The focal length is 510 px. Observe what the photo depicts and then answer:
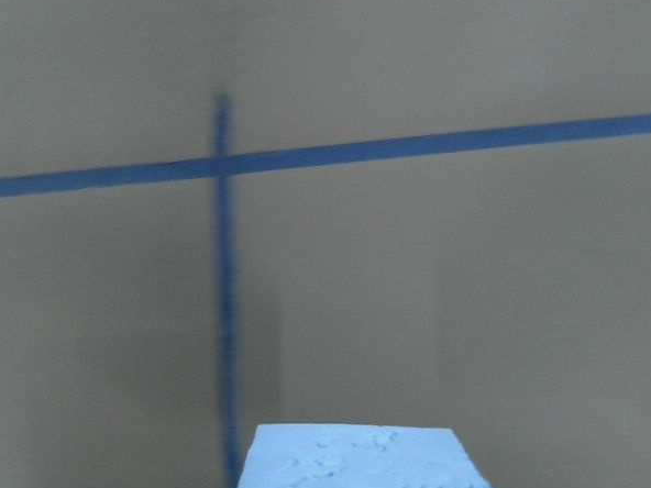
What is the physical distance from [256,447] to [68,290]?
15.3 cm

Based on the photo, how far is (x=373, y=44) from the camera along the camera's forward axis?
264mm

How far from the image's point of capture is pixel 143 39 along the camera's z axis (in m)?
0.263

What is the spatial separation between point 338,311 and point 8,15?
0.230 meters

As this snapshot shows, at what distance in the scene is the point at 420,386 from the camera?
25.6 cm

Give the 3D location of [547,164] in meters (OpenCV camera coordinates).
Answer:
(0.111, -0.040, 0.259)

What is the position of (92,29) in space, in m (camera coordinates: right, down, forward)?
(-0.120, -0.111, 0.263)

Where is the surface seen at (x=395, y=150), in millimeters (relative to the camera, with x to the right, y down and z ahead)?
(35, -48, 260)

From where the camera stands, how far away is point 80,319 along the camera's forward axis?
0.844 feet

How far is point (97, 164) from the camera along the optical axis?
0.850 feet

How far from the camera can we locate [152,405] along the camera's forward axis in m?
0.256

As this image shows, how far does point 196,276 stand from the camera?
25.8 cm

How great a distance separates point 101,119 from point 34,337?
11.7 centimetres

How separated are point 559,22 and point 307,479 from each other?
249mm

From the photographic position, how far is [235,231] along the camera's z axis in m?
0.259

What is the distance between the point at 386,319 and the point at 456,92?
12.0cm

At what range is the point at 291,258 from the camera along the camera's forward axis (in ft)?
0.849

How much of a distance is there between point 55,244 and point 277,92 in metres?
0.138
